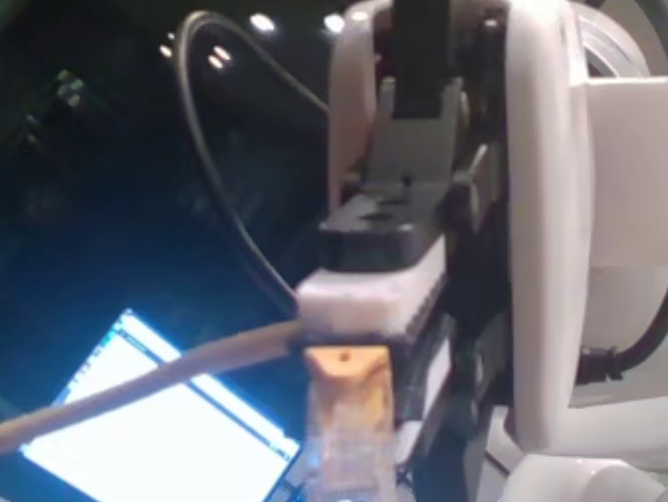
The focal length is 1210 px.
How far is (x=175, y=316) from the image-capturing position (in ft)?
11.247

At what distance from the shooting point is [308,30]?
3481 mm

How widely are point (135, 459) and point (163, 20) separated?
53.77 inches

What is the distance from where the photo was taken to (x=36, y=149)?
10.817ft

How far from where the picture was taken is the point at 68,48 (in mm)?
3301

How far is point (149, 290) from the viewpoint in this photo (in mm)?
3406

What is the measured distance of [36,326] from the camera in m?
3.316

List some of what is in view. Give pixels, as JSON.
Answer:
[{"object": "orange plug boot", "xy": [345, 421]}]

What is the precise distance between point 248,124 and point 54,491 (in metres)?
1.342

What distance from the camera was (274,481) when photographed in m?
2.597

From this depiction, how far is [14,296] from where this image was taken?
3298 mm

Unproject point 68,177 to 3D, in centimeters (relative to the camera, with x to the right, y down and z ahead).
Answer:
(-71.1, -19.8, 332.7)

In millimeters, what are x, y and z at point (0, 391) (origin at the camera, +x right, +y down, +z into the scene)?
(-866, 367, 3270)
